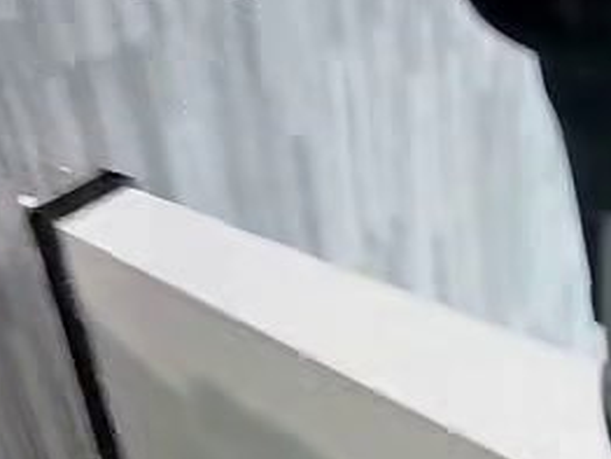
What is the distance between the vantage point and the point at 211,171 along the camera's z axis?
0.900 m

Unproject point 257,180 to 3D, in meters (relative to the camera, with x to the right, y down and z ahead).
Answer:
(-0.064, -0.065, 0.953)

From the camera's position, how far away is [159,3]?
2.598ft

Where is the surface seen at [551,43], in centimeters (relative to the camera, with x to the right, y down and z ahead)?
(2.3, -1.7, 6.8)

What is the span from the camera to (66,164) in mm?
771

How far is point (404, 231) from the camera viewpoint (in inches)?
47.87

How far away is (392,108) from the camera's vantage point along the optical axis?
109.5 centimetres

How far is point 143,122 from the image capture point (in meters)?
0.820

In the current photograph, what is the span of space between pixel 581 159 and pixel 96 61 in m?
0.718

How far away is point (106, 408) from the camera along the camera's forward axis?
83.3cm

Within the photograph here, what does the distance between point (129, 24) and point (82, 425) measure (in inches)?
18.41

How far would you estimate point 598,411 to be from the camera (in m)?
0.442

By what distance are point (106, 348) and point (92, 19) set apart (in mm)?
352

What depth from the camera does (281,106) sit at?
0.945 m

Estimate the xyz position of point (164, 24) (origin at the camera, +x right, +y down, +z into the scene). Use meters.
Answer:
(-0.162, -0.235, 0.804)

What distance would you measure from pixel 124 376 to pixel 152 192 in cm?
21.0
